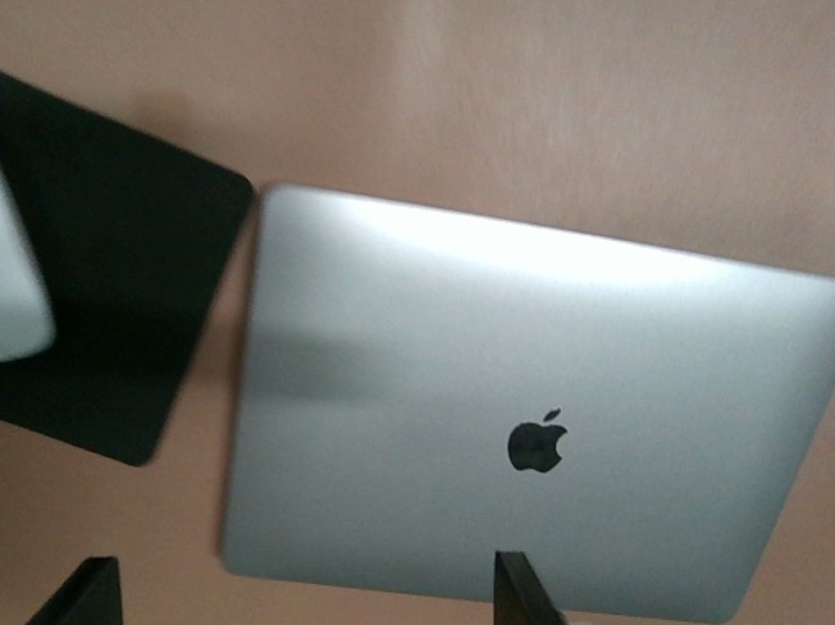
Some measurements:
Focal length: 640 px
**how far do the fingers have to go forward to get to the laptop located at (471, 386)
Measure in millimetres. A rough figure will do.**
157 mm along the approach axis.

**How far left or right should I steer the arm to line up with the laptop? Measure in millimetres. A rough figure will do.**
From here, 70 mm right.

